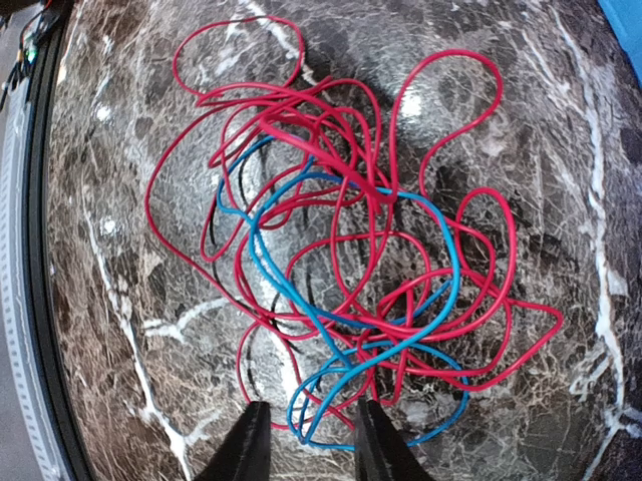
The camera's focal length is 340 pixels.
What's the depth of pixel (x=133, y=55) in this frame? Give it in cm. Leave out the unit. 20.2
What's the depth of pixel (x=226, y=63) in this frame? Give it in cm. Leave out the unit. 16.8
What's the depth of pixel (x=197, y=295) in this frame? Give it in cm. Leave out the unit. 16.1
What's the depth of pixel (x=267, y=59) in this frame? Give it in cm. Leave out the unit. 15.9
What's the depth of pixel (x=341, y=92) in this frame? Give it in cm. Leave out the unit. 14.3
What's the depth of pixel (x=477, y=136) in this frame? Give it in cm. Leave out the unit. 12.2
